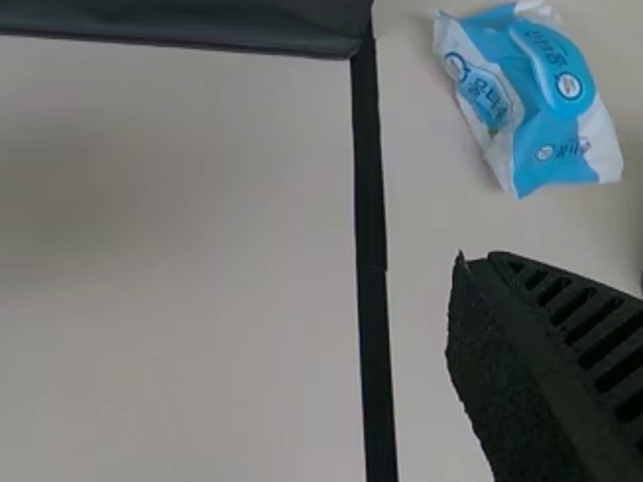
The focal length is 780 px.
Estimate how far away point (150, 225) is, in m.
0.473
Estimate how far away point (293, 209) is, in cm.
48.5
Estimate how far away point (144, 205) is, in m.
0.479
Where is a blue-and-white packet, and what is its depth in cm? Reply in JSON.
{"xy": [529, 101], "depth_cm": 46.5}
